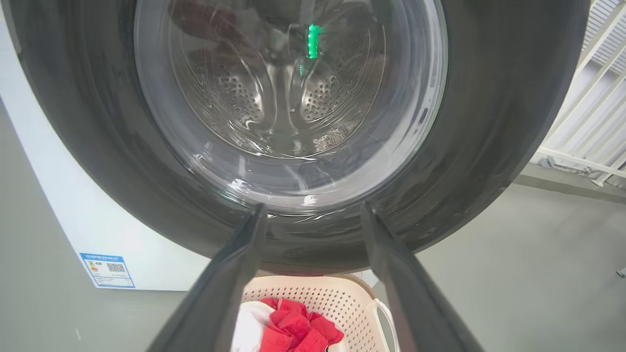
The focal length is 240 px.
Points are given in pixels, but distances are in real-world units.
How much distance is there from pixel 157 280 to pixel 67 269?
199 mm

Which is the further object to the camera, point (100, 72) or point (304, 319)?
point (304, 319)

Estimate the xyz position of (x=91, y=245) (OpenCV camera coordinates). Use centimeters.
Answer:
(-37.8, 10.1, 39.8)

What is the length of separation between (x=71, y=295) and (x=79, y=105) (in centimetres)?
45.6

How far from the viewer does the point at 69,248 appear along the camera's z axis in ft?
1.680

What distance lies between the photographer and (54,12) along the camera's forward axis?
167 mm

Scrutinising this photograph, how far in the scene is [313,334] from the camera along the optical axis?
43.7 centimetres

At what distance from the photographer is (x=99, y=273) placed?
0.445 meters

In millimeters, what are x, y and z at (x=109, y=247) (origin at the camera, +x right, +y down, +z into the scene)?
(-350, 105, 404)

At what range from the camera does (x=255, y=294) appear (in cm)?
47.9

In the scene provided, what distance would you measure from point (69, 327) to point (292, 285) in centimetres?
42.0

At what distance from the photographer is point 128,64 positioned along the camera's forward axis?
24.7 cm

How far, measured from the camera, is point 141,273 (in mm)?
461

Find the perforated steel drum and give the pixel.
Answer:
(274, 98)

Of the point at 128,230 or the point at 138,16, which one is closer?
the point at 138,16

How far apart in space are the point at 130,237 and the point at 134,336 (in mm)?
206

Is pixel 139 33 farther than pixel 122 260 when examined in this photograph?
No

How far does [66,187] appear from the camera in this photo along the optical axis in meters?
0.325
